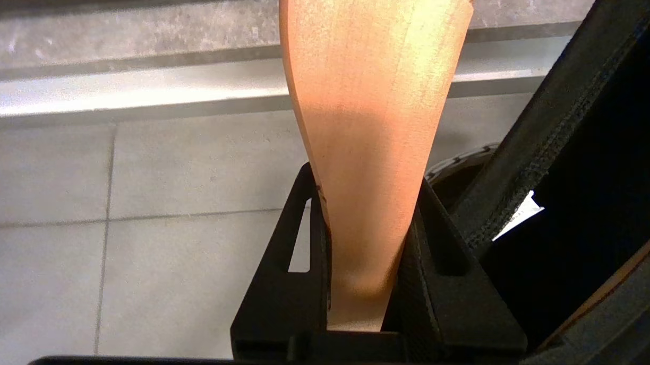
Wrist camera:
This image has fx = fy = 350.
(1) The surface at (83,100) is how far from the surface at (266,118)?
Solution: ~39.9 cm
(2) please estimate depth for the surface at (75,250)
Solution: ~80.1 cm
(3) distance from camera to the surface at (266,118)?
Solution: ~83.1 cm
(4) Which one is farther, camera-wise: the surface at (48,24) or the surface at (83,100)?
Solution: the surface at (83,100)
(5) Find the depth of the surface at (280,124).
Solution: ~82.7 cm
